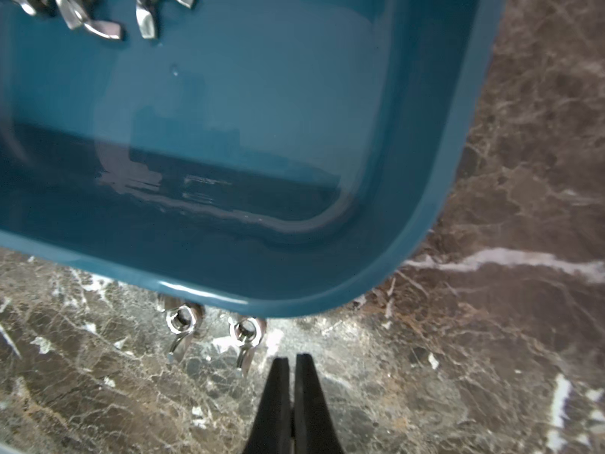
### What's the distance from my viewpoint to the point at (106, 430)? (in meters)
I'd estimate 0.17 meters.

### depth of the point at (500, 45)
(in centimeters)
Around 12 centimeters.

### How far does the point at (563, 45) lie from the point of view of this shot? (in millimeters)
I'd estimate 119 millimeters.

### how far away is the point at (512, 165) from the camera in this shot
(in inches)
5 inches.

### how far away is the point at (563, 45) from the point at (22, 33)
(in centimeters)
Estimated: 28 centimeters.

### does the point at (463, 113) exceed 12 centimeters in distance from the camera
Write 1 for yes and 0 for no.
0

